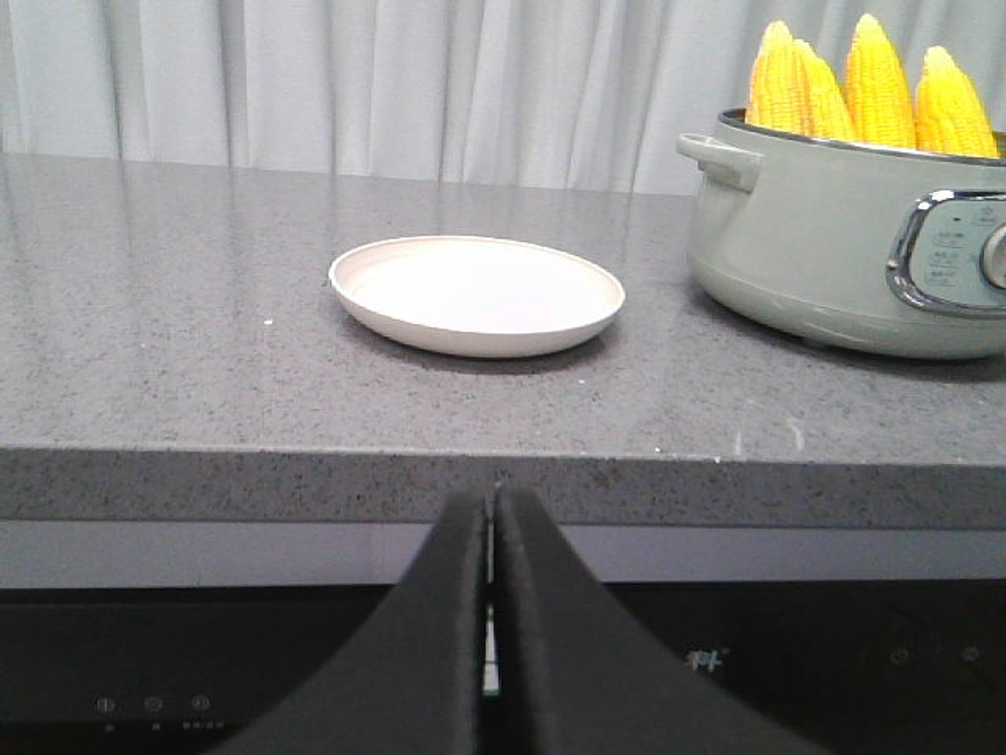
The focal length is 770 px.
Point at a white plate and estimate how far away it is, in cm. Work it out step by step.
Position in the image: (451, 294)
Opposite edges: (338, 296), (624, 296)
Size in the image = 624 - 338 = 286 px
Actual size ~ 18.8 cm
Depth = focal length * actual size / size in the image = 770 * 18.8 / 286 = 50.6 cm
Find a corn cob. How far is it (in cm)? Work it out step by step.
Position in the image: (777, 98)
Opposite edges: (752, 77), (805, 77)
Size in the image = 805 - 752 = 53 px
Actual size ~ 3.8 cm
Depth = focal length * actual size / size in the image = 770 * 3.8 / 53 = 55.2 cm
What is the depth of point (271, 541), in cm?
38.4
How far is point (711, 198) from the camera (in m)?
0.554
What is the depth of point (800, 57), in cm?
59.0
